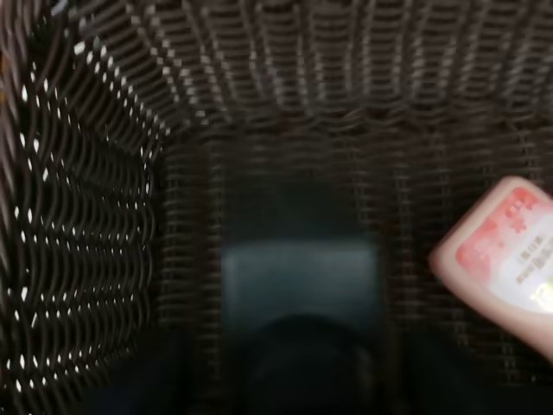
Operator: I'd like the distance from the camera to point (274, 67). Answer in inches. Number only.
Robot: 10.8
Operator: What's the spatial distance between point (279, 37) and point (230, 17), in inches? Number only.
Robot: 1.0
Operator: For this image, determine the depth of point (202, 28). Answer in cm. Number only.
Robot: 25.3
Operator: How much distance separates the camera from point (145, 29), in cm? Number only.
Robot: 25.4
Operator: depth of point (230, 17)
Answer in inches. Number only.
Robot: 9.9
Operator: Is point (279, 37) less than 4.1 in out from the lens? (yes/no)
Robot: No
